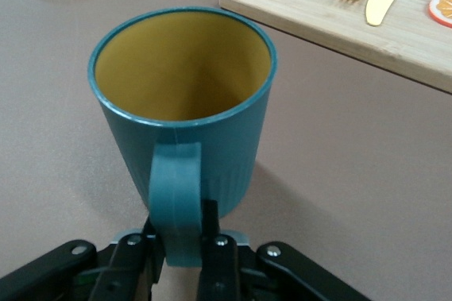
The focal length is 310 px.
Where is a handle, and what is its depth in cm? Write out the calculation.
Location: (174, 185)
Edges: (148, 204), (200, 204)
Apparent size = 200 − 148 = 52 px
True size ≈ 1.8 cm
Depth = focal length × true size ÷ apparent size = 310 × 1.8 ÷ 52 = 10.7 cm
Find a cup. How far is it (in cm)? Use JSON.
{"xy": [181, 76], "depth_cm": 17.5}
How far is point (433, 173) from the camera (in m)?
0.20
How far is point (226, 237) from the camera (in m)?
0.12
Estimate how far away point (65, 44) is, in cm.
32.6
